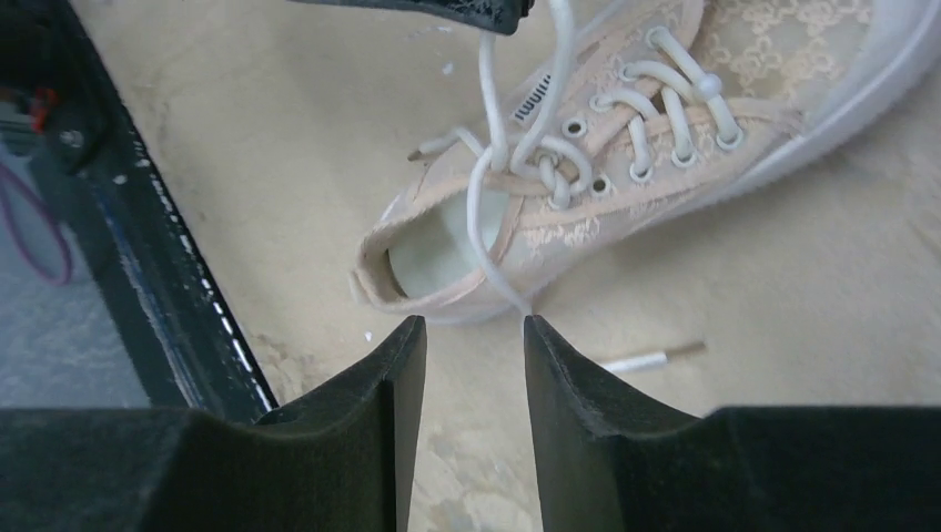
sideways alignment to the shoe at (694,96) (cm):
right: 8
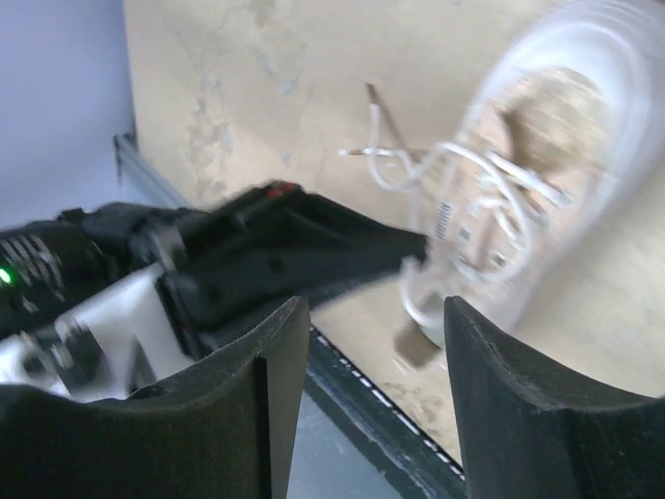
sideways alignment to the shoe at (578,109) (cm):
right: 10
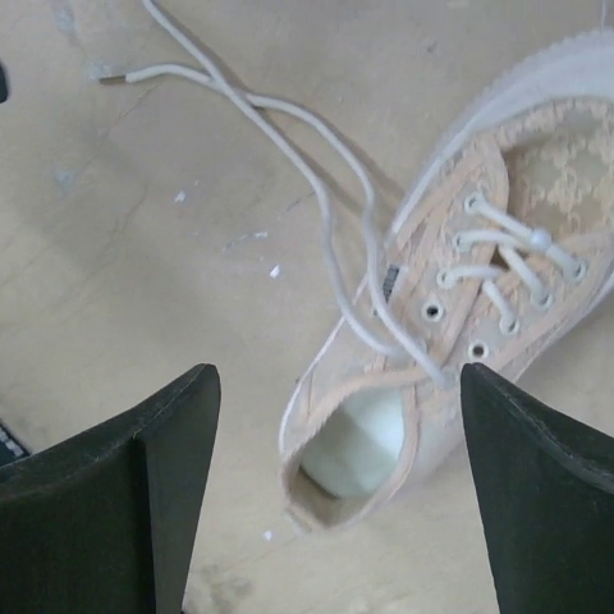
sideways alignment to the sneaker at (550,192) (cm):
right: 9
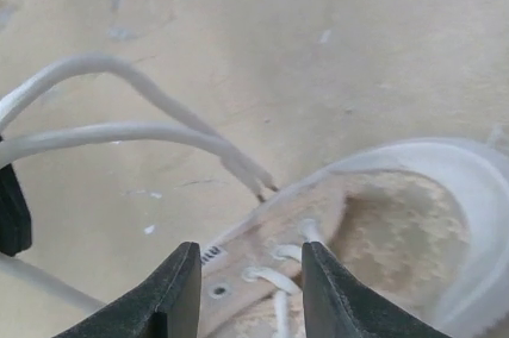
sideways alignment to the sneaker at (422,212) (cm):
right: 7
